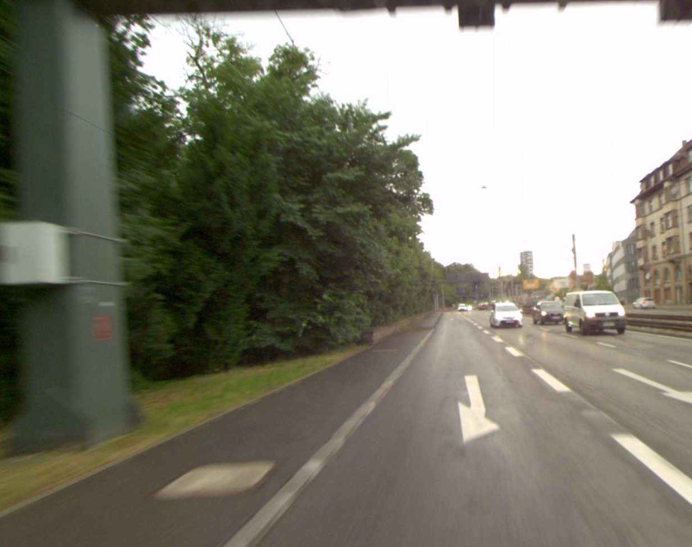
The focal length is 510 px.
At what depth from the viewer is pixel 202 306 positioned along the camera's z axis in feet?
47.7

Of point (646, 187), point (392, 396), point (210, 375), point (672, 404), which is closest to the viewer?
point (672, 404)

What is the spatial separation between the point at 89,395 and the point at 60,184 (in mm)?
2383

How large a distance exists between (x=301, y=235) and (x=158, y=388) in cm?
619

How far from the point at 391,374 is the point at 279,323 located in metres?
5.37

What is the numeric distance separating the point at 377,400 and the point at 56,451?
4.34m

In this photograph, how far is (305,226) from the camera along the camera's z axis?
1647cm

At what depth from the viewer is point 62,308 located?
6.57 m

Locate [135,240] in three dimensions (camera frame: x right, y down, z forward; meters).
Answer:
(-2.94, -0.45, 8.78)

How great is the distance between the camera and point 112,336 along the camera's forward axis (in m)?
7.27

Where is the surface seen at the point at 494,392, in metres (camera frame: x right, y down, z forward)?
(2.81, 2.25, 9.23)

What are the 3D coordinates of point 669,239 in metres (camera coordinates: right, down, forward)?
(40.44, -4.51, 57.20)

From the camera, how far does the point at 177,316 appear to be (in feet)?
45.3

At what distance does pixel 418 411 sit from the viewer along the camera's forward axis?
26.1ft

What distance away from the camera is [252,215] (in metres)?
14.0

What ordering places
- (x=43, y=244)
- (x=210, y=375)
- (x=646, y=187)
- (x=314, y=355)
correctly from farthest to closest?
(x=646, y=187) → (x=314, y=355) → (x=210, y=375) → (x=43, y=244)

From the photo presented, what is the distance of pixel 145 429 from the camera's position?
792 cm

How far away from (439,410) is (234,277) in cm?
794

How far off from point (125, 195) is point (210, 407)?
3.51 meters

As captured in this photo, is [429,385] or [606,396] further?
[429,385]

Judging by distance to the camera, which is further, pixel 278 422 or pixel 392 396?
pixel 392 396

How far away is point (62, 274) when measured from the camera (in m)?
6.66
